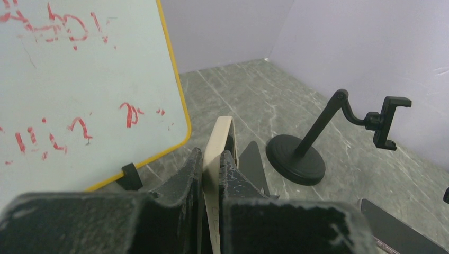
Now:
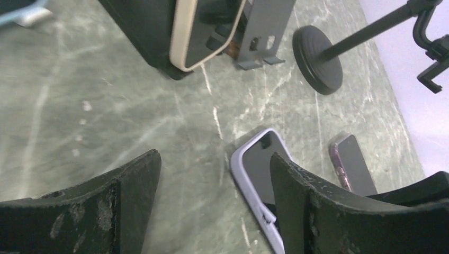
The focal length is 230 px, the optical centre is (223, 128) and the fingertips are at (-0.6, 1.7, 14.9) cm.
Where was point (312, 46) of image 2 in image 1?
[282, 151]
